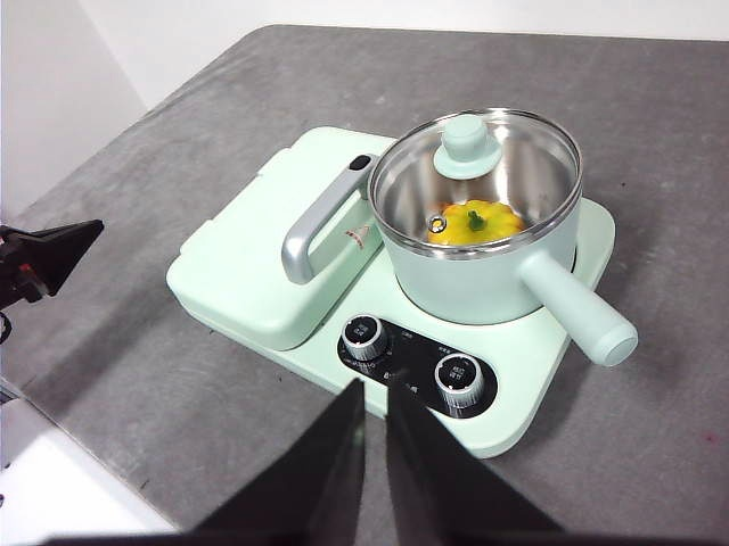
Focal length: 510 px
Input: Distance between the pumpkin seen at (x=477, y=223) and the point at (x=330, y=332) please
In millimetres, please.
Output: I'd say 152 millimeters.
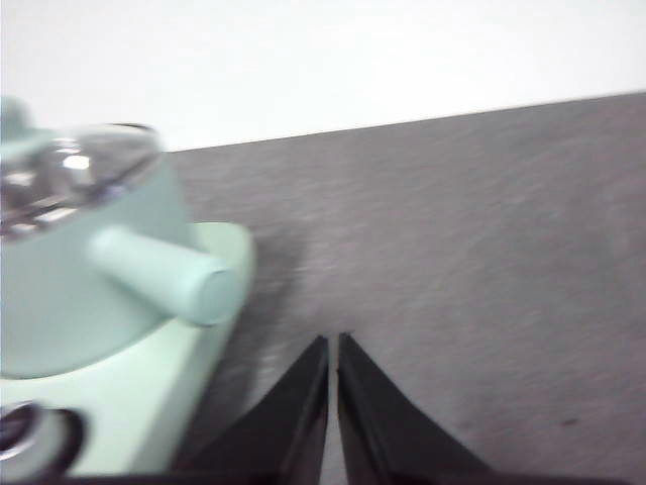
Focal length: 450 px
Input: Distance between the small steamer seen at (x=71, y=274) and the point at (x=76, y=365) please
In millimetres, please.
Output: I'd say 57 millimeters.
